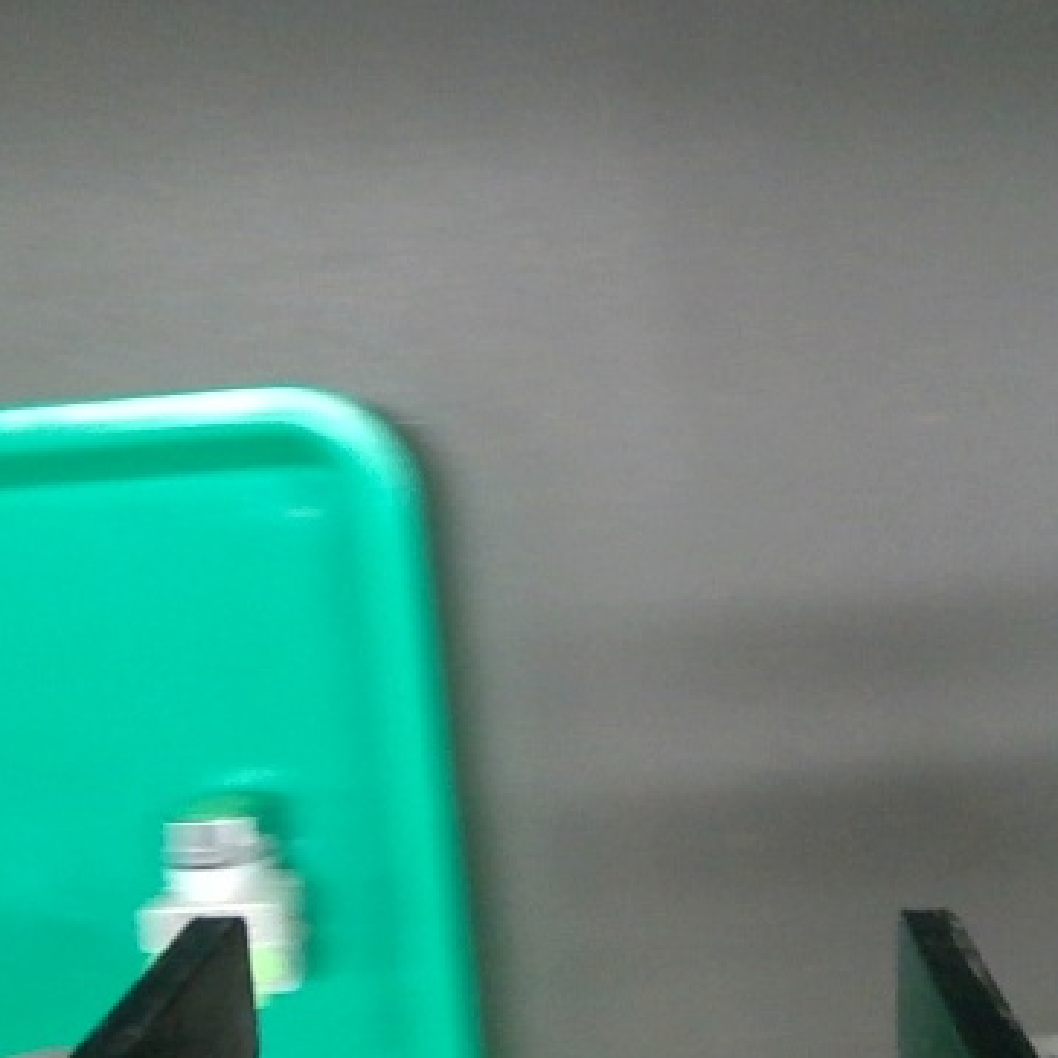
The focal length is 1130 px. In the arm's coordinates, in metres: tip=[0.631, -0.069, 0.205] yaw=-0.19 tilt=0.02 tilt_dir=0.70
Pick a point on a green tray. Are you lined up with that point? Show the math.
Green tray: at (13, 632)
Where the gripper would land: (612, 709)
Gap right in the image ~ -0.194 m
Gap up in the image ~ 0.030 m
Image right, in the arm's axes = (cos(yaw), sin(yaw)) = (cos(-0.19), sin(-0.19)) = (0.982, -0.189)
Image up, in the arm's axes = (-sin(yaw), cos(yaw)) = (0.189, 0.982)
Move = gap right * image right + gap up * image up = -0.194 * (0.982, -0.189) + 0.030 * (0.189, 0.982) = (-0.185, 0.066) m
New position = tip + move = (0.631, -0.069) + (-0.185, 0.066) = (0.446, -0.003) m
Length of the move = sqrt((-0.185)**2 + 0.066**2) = 0.196 m
Lined up (within 0.02 m)? 0.196 >= 0.02, so no
